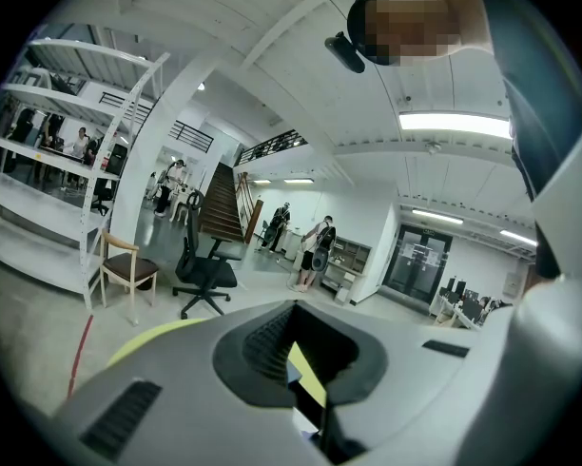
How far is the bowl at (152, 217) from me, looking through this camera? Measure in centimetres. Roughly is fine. Bowl not visible.
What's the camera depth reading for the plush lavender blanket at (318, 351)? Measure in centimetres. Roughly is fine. Can't see any plush lavender blanket.
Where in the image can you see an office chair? (204, 265)
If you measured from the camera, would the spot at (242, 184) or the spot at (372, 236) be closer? spot at (372, 236)
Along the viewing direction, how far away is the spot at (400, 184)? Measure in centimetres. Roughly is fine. 254
